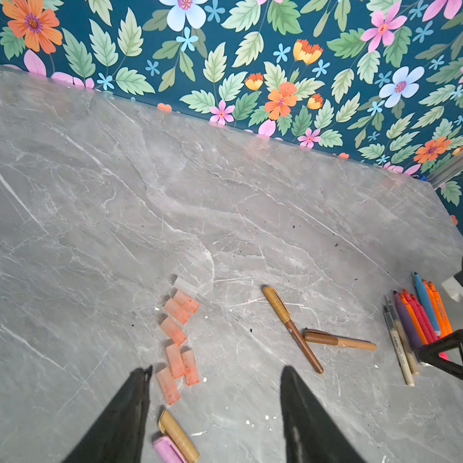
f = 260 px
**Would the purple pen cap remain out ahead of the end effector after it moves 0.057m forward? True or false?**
True.

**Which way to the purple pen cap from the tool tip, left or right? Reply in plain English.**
For alignment with the purple pen cap, the direction of travel is left.

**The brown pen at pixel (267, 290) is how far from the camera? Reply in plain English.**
From the look of it, the brown pen at pixel (267, 290) is 0.408m from the camera.

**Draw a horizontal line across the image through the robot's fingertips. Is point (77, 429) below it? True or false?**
True.

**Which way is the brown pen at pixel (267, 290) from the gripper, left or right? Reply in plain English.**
For alignment with the brown pen at pixel (267, 290), the direction of travel is right.

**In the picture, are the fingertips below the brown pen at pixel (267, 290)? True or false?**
True.

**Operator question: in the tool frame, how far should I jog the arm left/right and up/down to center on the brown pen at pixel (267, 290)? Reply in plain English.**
The in-plane displacement from the gripper axis to the brown pen at pixel (267, 290) amounts to 0.086m right and 0.169m down.

